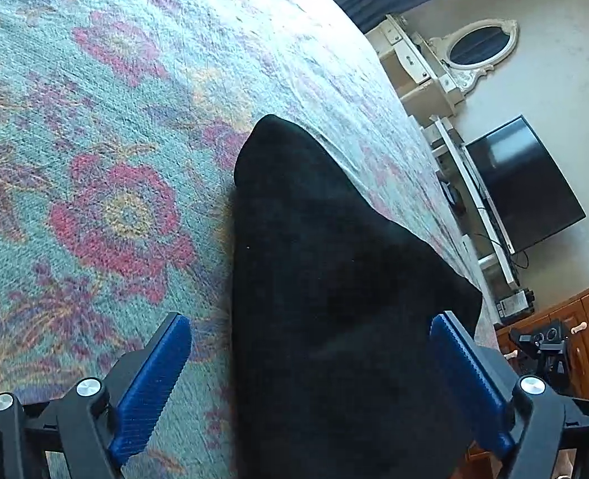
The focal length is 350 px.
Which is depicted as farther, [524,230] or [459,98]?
[459,98]

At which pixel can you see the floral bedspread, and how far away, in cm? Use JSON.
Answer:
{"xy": [30, 129], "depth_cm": 12.2}

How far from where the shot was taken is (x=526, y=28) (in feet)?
6.742

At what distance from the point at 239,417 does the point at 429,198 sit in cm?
72.8

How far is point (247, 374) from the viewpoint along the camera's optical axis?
0.544 feet

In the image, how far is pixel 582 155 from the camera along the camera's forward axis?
1.644 metres

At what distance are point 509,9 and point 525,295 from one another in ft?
8.642

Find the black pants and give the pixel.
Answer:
[338, 325]

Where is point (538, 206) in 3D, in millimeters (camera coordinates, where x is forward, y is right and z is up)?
(1610, 1404, 178)

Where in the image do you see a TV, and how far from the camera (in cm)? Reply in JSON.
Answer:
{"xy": [522, 185], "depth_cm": 173.1}

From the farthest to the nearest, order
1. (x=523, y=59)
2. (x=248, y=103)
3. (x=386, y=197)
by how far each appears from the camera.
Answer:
(x=523, y=59) → (x=386, y=197) → (x=248, y=103)

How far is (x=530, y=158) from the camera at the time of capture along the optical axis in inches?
68.26

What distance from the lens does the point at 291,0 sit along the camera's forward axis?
0.632 m

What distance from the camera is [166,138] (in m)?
0.195

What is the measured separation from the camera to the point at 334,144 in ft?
1.337

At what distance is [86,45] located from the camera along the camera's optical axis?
163mm

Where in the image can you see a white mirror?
[477,45]

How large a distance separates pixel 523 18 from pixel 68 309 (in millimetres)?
3517

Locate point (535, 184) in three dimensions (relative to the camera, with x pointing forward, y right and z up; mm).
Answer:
(1661, 1435, 312)

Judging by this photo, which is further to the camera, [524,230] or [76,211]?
[524,230]
